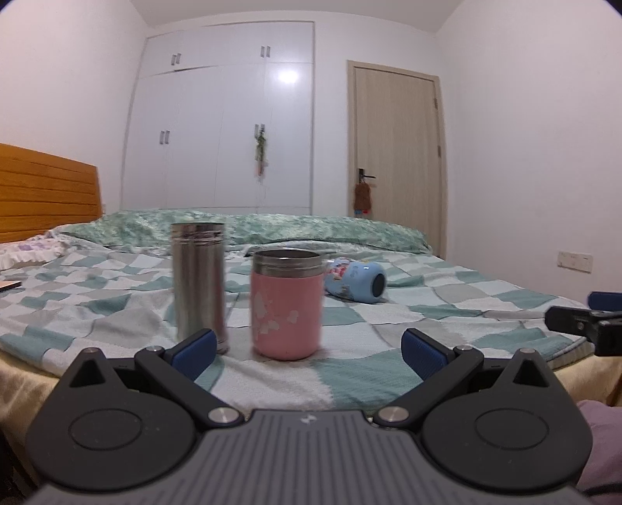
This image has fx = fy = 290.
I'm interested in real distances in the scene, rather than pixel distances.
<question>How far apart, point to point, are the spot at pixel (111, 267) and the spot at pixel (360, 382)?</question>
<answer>~89.8 centimeters</answer>
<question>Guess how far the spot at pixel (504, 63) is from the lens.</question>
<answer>~138.0 centimeters</answer>
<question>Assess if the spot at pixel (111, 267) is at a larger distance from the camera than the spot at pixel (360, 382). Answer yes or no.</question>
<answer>Yes</answer>
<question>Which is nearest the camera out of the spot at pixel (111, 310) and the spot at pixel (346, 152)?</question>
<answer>The spot at pixel (111, 310)</answer>
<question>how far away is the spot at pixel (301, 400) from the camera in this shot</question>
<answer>~21.0 centimeters</answer>
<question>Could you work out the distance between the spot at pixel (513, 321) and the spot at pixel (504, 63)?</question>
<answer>~214.5 centimeters</answer>
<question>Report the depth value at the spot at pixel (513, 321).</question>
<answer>~36.7 centimeters</answer>
